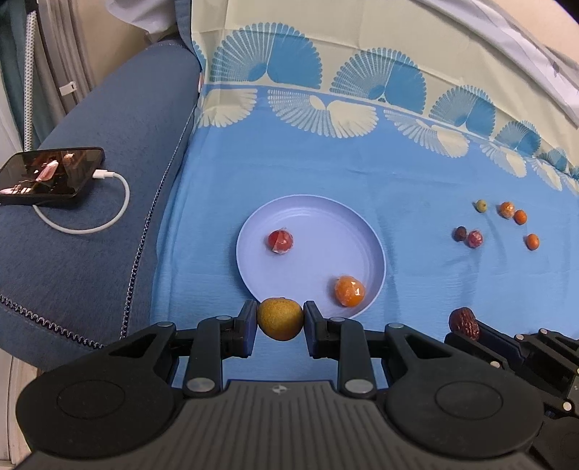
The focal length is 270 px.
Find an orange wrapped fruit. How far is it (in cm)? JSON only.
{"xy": [349, 291], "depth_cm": 31.6}
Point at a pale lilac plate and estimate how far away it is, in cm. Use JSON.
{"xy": [326, 231], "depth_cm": 38.9}
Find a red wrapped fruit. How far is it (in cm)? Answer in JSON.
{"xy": [280, 240], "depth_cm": 35.2}
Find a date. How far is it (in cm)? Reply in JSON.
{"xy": [464, 323], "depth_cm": 15.5}
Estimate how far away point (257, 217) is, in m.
0.373
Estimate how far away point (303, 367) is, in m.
0.286
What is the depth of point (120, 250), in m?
0.257
